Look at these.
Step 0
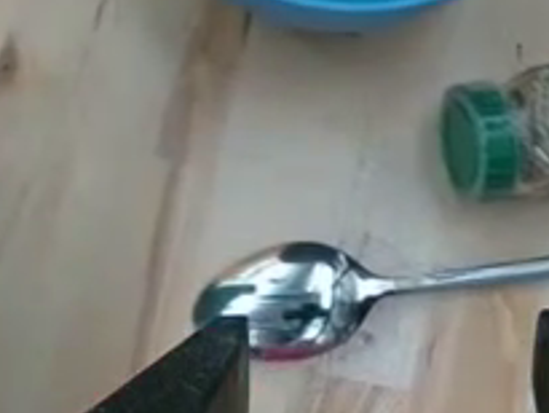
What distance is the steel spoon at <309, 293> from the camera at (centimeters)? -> About 31.2 cm.
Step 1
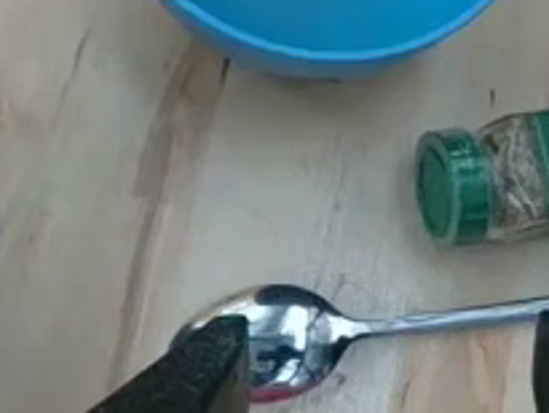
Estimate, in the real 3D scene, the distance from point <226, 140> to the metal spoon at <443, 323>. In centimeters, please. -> Around 10.8 cm.
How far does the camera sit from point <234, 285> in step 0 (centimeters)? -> Roughly 31.5 cm from the viewpoint.
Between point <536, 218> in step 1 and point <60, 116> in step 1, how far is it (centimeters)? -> About 18.0 cm.
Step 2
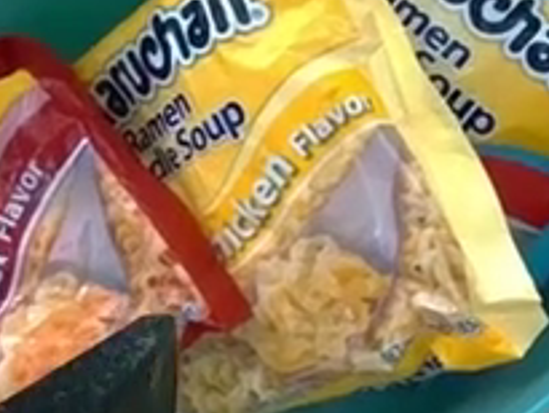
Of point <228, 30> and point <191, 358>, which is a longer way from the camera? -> Probably point <191, 358>.
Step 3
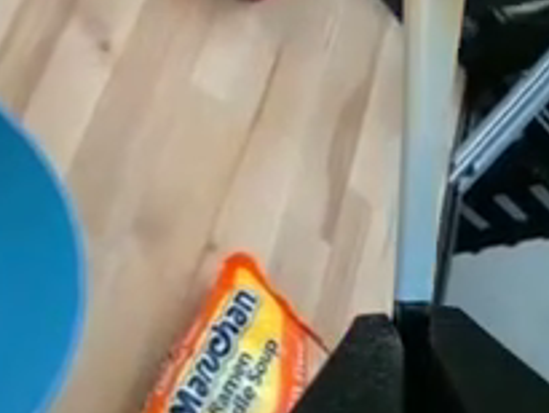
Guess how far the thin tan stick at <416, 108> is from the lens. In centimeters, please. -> Around 9.7 cm.
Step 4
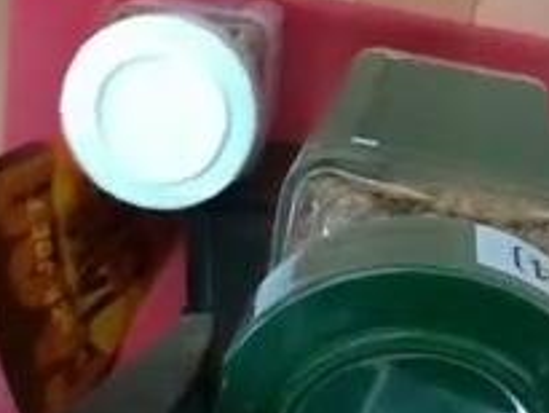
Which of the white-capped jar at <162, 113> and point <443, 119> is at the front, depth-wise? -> Point <443, 119> is the nearer one.
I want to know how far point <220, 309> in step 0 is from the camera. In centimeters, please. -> The camera is 31.2 cm from point <220, 309> in step 0.
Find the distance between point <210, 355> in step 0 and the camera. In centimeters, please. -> Depth: 9.2 cm.
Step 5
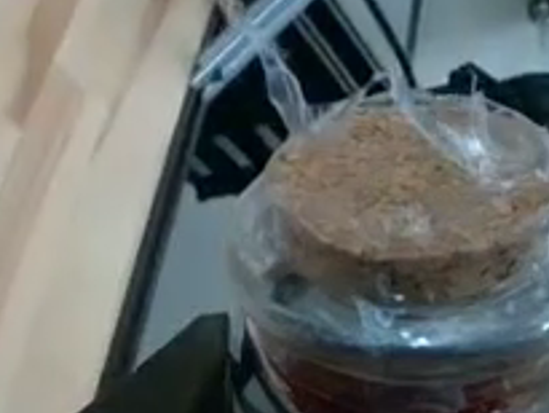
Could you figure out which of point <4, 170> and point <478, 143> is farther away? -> Point <4, 170> lies farther out.
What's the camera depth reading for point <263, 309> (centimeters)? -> About 8.1 cm from the camera.
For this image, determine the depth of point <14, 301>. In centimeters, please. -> 41.5 cm, roughly.
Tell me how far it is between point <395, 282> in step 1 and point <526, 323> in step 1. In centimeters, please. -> 5.4 cm or so.
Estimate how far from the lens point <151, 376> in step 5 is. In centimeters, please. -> Close to 8.6 cm.
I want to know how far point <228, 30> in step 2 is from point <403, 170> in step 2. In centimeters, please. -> About 5.2 cm.
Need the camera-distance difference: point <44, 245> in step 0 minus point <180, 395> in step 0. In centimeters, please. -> Point <44, 245> in step 0 is 23.4 cm farther back.
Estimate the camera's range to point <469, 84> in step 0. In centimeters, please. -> Somewhere near 30.8 cm.
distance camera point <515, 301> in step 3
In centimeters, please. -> The depth is 219.8 cm.
